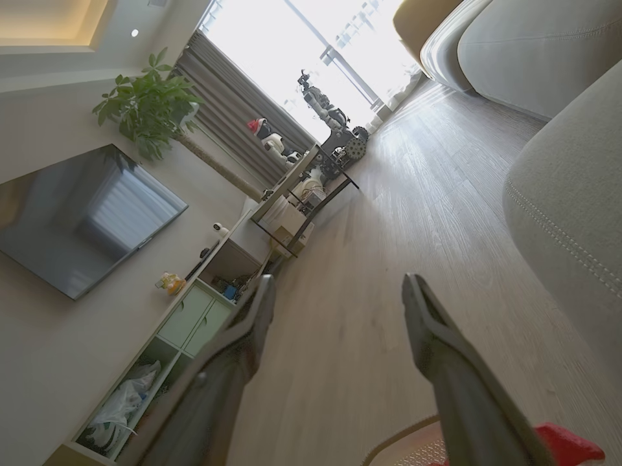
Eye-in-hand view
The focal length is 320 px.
Could you work out the distance between the spot at column 268, row 415 and the spot at column 87, row 208?
(a) 196 cm
(b) 424 cm
=> a
Could you work out the distance between the spot at column 368, row 35 and the spot at column 238, row 129?
(a) 562 cm
(b) 107 cm
(c) 186 cm
(d) 323 cm
=> c
Could you work out the distance between the spot at column 37, row 253 and the spot at column 61, row 44?
(a) 491 cm
(b) 2280 cm
(c) 1058 cm
(d) 228 cm
=> d
